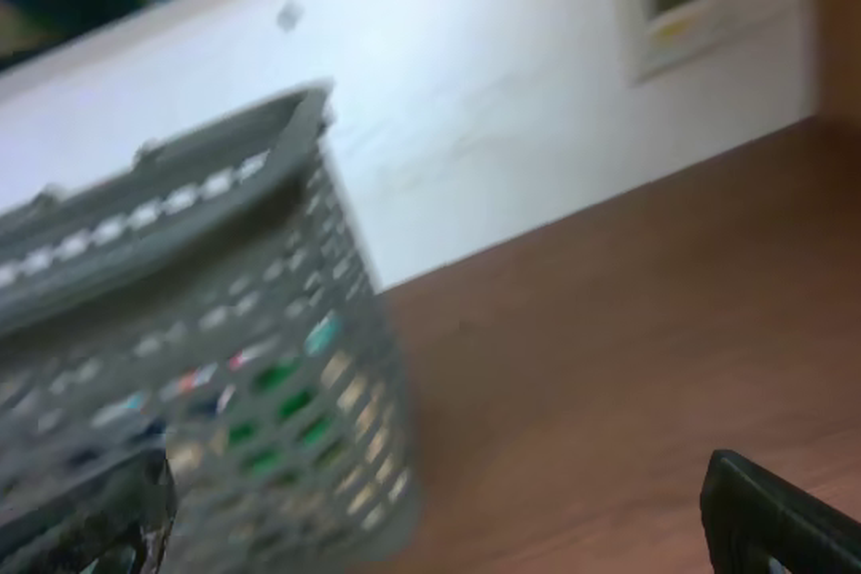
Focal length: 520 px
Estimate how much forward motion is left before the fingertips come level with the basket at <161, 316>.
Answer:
Roughly 4.8 in.
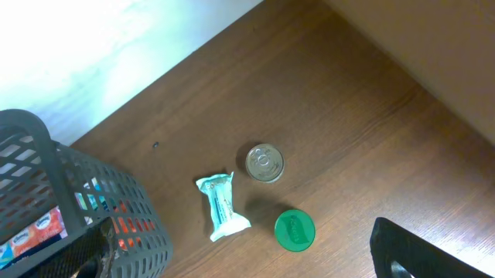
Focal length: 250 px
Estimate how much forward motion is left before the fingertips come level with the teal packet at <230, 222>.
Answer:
Roughly 11.0 in.
